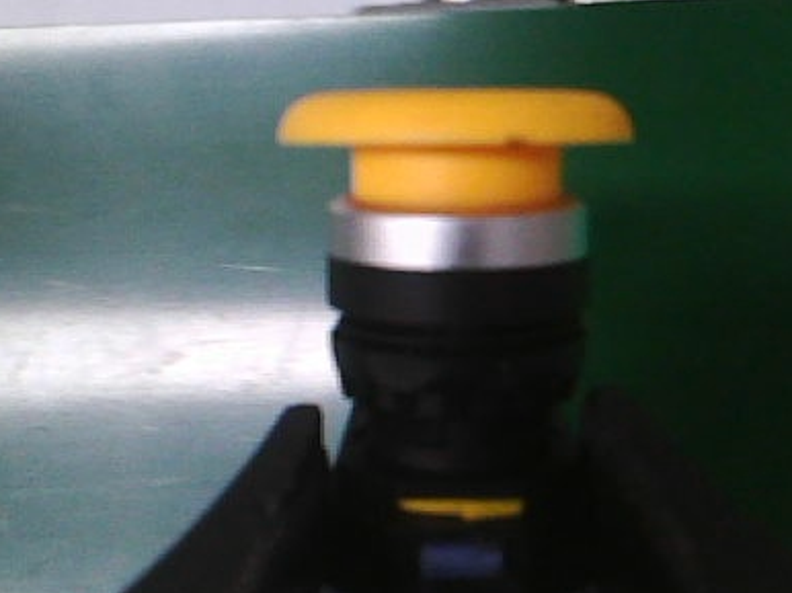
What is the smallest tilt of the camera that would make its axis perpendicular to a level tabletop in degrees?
10
